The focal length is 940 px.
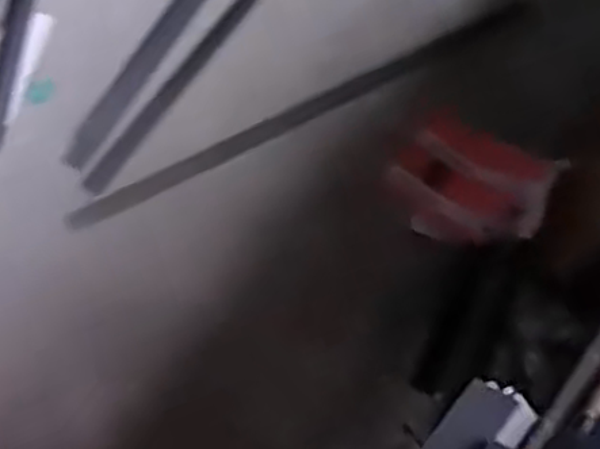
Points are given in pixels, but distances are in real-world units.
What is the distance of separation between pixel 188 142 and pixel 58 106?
0.220 metres

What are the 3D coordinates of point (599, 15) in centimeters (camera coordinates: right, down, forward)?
(45.4, -31.8, 143.7)

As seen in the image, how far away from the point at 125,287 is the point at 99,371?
0.434 feet

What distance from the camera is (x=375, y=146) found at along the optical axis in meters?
1.486

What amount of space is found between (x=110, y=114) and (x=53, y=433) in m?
0.502

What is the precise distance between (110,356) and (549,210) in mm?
679

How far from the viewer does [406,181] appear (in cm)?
146.1

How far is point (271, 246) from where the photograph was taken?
1.453 metres

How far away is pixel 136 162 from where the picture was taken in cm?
148.3

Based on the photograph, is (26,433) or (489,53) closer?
(26,433)

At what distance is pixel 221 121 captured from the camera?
1508 millimetres

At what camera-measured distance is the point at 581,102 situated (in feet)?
4.677

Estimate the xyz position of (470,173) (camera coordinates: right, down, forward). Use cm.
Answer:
(26.1, -7.8, 145.2)

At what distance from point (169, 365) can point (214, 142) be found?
14.24 inches

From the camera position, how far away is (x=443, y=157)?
1467 mm

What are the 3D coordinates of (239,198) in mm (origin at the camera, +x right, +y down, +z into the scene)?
(-96, -42, 1479)

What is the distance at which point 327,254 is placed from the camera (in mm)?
1442

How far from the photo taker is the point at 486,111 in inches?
57.82

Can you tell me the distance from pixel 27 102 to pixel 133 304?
14.84 inches

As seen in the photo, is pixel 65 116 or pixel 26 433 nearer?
pixel 26 433
